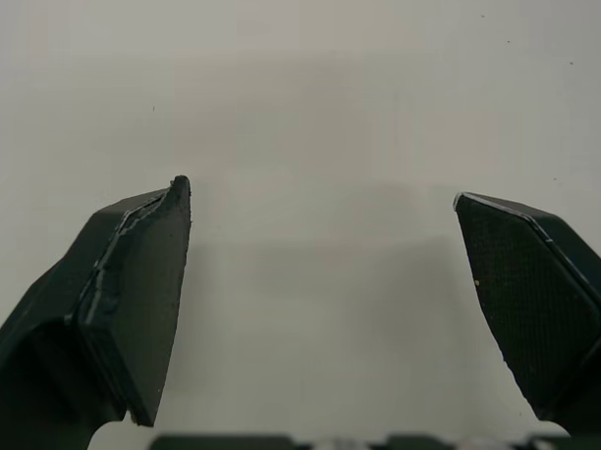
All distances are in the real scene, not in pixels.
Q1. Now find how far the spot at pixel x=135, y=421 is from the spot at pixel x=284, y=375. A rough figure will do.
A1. They're about 4 centimetres apart.

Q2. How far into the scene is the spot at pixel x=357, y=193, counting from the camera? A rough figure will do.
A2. I'd estimate 12 centimetres.

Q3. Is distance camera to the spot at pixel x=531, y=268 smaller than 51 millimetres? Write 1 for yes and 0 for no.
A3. 0

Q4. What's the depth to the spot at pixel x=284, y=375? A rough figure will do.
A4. 10 centimetres.

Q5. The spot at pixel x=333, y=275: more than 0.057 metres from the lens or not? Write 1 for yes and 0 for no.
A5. 1

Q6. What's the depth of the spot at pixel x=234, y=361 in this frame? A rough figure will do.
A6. The depth is 10 centimetres.

